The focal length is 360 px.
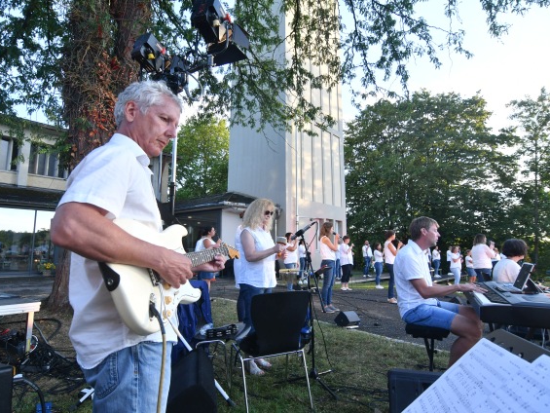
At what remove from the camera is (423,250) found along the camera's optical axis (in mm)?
4161

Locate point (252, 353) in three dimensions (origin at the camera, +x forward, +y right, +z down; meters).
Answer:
(3.64, -0.23, 1.48)

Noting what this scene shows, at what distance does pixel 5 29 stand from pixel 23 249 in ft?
43.3

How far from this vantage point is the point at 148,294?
1394 mm

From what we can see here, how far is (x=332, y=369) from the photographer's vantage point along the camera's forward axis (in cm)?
439

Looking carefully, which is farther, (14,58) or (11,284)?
(11,284)

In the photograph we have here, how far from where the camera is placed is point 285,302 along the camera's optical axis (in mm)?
3579

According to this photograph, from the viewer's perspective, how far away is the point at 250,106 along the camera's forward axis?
8870mm

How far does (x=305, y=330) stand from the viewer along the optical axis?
4.19 meters

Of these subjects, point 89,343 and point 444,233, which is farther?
point 444,233

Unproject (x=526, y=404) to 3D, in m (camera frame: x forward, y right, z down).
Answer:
(0.81, 0.56, 0.44)

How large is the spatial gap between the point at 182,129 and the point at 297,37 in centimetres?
2747

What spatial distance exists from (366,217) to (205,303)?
25.8 metres

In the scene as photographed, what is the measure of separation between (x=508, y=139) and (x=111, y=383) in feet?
106

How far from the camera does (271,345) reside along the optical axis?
3.59 m

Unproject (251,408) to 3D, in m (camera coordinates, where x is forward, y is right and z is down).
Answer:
(3.35, -0.22, 1.88)

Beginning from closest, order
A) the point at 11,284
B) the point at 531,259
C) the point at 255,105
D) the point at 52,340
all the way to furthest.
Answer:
the point at 52,340
the point at 255,105
the point at 11,284
the point at 531,259

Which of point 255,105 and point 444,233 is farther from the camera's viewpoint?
point 444,233

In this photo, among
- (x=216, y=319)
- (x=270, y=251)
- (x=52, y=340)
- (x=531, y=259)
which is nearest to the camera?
(x=270, y=251)

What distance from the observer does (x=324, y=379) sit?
4131 mm

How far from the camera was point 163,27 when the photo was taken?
7478mm

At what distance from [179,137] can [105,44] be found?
27435 millimetres

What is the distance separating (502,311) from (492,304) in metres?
0.08
